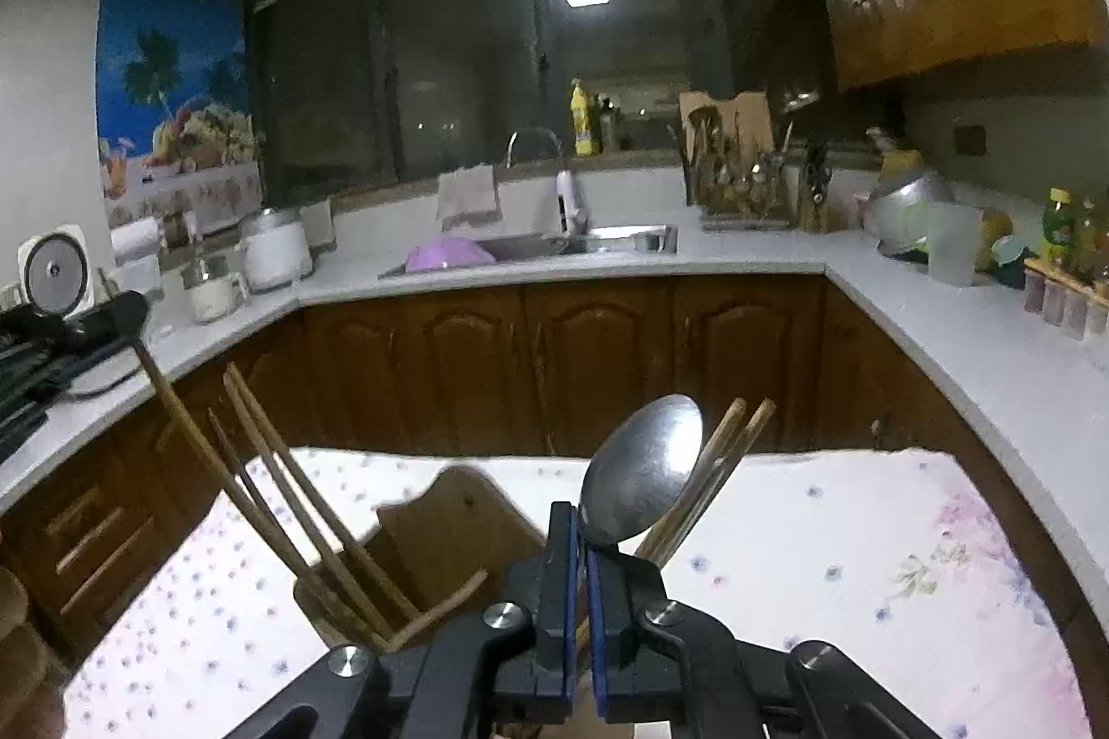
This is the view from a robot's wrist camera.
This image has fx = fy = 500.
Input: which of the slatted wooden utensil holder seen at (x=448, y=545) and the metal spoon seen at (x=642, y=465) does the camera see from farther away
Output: The slatted wooden utensil holder is deeper.
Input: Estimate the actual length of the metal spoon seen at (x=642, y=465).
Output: around 37mm
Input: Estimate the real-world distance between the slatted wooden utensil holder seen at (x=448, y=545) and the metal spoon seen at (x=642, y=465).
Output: My estimate is 141mm.
